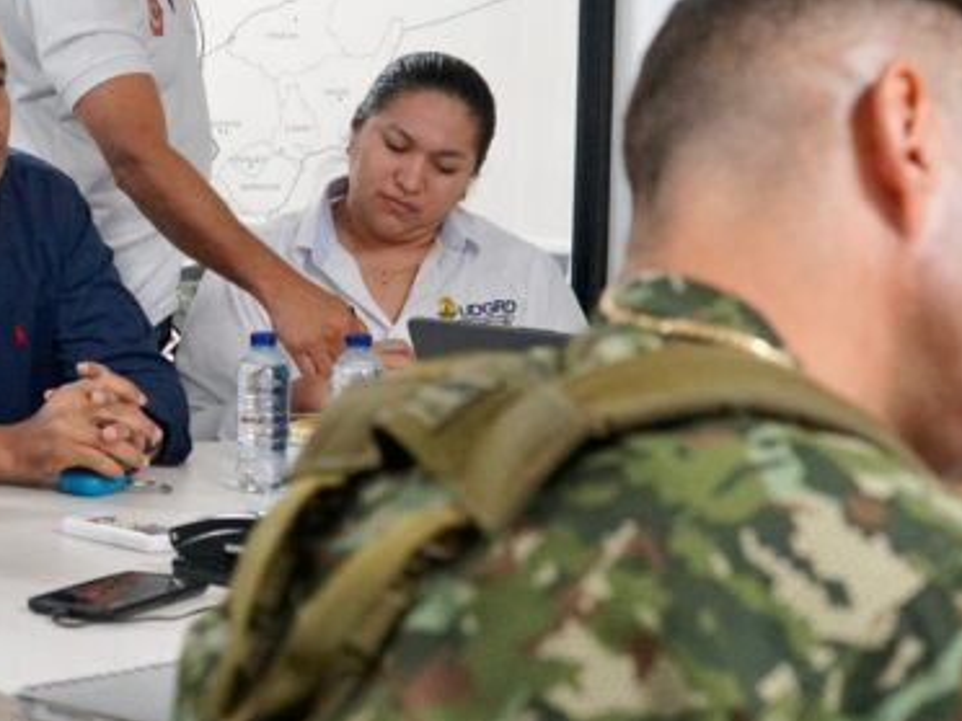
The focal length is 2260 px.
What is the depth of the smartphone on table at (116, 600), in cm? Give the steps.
Endpoints: (39, 614), (194, 579)
True size ≈ 14.5 cm
Size in pixels = √((194 − 39)² + (614 − 579)²) = 159 px
Distance = focal length × true size ÷ size in pixels = 2260 × 14.5 ÷ 159 = 206.1 cm
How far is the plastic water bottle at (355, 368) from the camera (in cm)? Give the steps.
Endpoints: (367, 333), (332, 396)
True size ≈ 10.0 cm
Size in pixels = √((367 − 332)² + (396 − 333)²) = 72 px
Distance = focal length × true size ÷ size in pixels = 2260 × 10.0 ÷ 72 = 313.9 cm
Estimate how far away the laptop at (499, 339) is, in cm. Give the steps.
Endpoints: (409, 337), (570, 337)
True size ≈ 19.8 cm
Size in pixels = 570 − 409 = 161 px
Distance = focal length × true size ÷ size in pixels = 2260 × 19.8 ÷ 161 = 277.9 cm
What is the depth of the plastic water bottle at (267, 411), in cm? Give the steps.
Endpoints: (266, 330), (260, 493)
True size ≈ 21.7 cm
Size in pixels = √((266 − 260)² + (493 − 330)²) = 163 px
Distance = focal length × true size ÷ size in pixels = 2260 × 21.7 ÷ 163 = 300.9 cm
